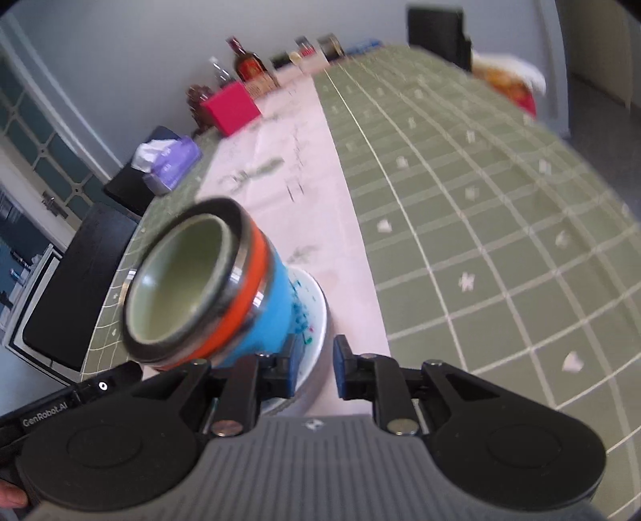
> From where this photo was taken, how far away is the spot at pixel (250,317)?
approximately 0.163 m
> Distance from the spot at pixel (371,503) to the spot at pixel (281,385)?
approximately 0.060 m
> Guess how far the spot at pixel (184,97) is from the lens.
approximately 0.959 m
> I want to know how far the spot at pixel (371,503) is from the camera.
approximately 0.036 m
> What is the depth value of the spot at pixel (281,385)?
approximately 0.092 m
